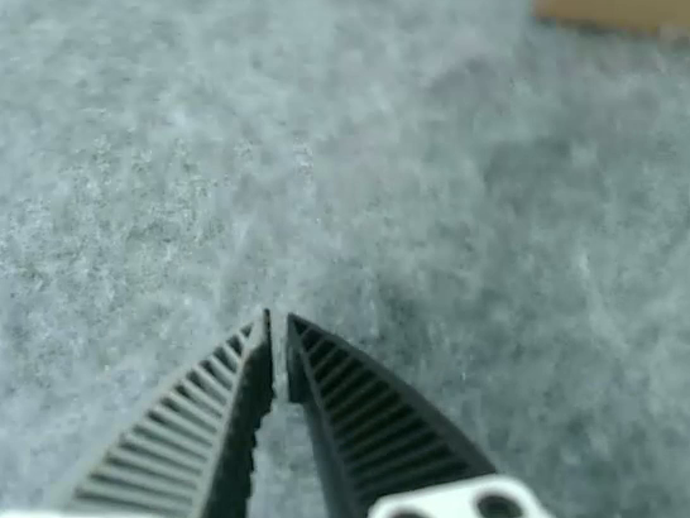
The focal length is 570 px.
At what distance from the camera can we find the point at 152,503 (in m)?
0.08

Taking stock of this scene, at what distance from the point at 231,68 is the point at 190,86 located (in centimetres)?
1.6

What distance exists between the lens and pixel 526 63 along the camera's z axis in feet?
0.62

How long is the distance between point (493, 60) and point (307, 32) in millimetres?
63

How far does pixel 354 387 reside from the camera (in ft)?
0.34

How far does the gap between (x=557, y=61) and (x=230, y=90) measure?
10.8cm

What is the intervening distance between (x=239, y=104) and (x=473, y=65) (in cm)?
7.8

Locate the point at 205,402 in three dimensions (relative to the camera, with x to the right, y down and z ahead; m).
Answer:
(-0.024, 0.025, 0.100)

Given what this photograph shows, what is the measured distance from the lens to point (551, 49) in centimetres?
18.9

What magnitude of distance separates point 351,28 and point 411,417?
14.5 cm

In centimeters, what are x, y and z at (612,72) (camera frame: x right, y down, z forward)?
(8.5, -5.9, 18.6)

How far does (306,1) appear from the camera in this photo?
19.8cm

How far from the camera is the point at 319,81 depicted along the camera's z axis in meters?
0.19

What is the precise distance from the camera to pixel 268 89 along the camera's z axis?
192mm

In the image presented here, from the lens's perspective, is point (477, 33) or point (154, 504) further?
point (477, 33)

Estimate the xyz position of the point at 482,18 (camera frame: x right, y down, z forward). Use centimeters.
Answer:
(4.5, -8.0, 19.2)

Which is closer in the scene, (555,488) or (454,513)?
(454,513)

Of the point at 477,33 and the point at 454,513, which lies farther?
the point at 477,33

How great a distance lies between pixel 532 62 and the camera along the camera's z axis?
18.8 centimetres

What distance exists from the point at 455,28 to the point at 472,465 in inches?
6.04

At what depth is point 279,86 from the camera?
19.2 centimetres
